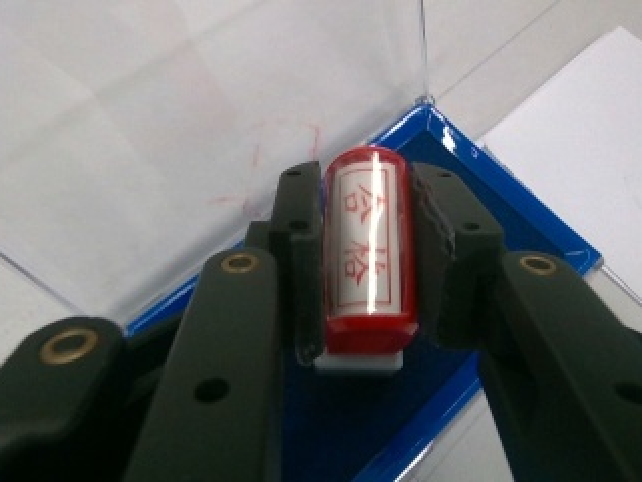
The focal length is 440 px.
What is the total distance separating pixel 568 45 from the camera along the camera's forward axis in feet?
0.64

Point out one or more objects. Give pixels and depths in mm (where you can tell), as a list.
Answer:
- blue ink pad tray (552, 235): 144 mm
- red stamp (366, 258): 101 mm
- clear lid (159, 121)

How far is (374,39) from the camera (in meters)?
0.19

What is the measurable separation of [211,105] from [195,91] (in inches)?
0.39

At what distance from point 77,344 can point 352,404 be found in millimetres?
82

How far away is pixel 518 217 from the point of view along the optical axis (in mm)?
147

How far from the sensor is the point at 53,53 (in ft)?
0.62

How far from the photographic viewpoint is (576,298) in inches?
2.73

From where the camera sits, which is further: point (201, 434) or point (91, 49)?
point (91, 49)

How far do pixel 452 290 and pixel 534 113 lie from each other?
0.13 m

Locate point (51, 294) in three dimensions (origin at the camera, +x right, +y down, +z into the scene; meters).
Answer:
(-0.092, 0.018, 0.150)

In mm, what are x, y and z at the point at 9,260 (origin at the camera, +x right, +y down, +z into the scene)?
(-109, 7, 154)

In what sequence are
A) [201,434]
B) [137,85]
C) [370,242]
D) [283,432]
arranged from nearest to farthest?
[201,434] < [370,242] < [283,432] < [137,85]

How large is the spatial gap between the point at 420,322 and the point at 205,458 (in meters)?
0.07

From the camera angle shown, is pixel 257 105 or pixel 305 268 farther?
pixel 257 105

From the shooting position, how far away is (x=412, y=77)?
0.19 m

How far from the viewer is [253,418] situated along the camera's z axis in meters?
0.05

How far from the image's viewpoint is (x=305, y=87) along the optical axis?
183 millimetres
